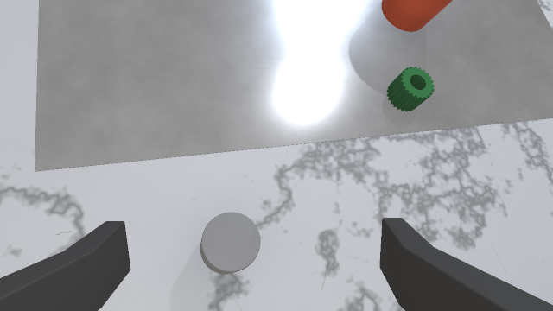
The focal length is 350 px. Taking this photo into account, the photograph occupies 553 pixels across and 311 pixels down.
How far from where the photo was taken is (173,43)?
270 mm

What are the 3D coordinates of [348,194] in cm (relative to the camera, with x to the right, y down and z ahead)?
(5.4, 2.9, 25.9)

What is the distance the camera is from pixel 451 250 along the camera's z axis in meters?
0.26

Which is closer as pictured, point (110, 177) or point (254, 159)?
point (110, 177)

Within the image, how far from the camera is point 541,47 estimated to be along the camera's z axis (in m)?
0.36

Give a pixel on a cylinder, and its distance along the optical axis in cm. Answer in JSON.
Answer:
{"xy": [230, 243], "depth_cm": 19.4}

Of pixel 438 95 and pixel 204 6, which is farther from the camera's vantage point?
pixel 438 95

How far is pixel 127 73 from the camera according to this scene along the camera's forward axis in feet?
0.83

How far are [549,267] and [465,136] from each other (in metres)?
0.12

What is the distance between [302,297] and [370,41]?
0.23m

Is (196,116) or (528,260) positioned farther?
(528,260)

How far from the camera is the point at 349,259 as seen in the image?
0.24 m

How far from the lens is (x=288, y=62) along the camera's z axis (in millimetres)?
287

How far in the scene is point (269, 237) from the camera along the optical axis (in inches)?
9.25

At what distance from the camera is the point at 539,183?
0.30m

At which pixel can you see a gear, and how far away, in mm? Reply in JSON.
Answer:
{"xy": [406, 92], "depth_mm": 278}

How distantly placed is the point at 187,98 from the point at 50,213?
0.12 m

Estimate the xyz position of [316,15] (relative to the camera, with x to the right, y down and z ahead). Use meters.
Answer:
(0.036, -0.126, 0.312)

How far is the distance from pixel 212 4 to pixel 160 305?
0.761ft
